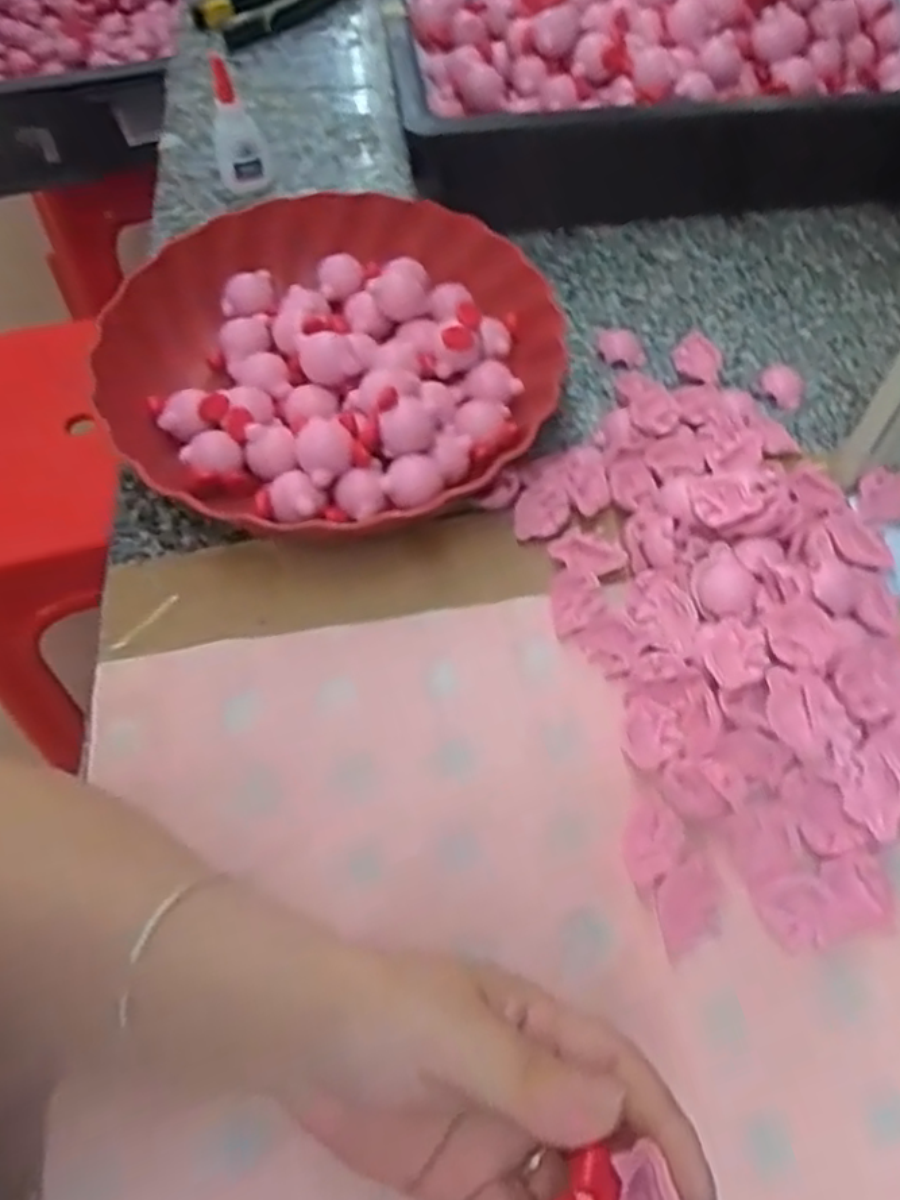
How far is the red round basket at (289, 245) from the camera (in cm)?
47.9
